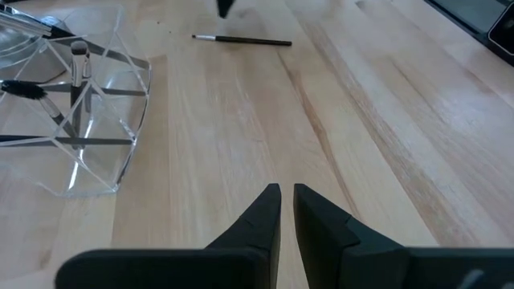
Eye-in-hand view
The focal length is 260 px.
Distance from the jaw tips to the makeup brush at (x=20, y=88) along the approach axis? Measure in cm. 3.2 cm
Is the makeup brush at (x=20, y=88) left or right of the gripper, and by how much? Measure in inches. left: 5.0 in
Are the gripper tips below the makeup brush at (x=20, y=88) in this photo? yes
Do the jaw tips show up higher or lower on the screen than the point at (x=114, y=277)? higher
